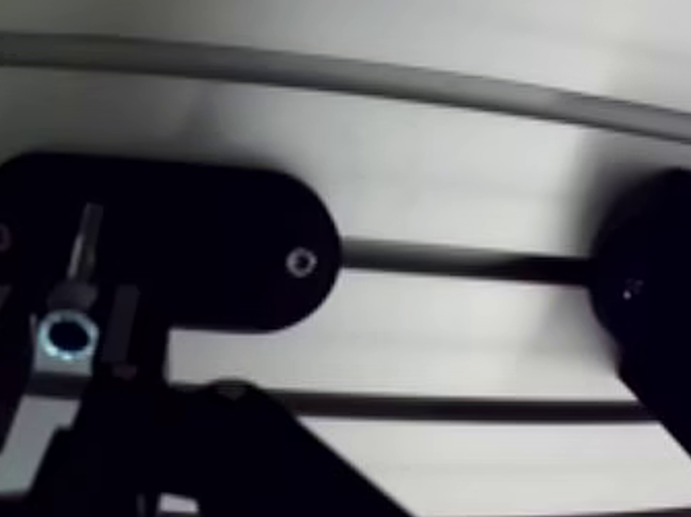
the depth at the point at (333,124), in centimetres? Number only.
21.4

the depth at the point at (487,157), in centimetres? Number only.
22.6

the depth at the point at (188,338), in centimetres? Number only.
22.9

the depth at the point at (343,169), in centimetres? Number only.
21.9

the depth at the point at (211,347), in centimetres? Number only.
23.1

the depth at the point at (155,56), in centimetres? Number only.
20.5

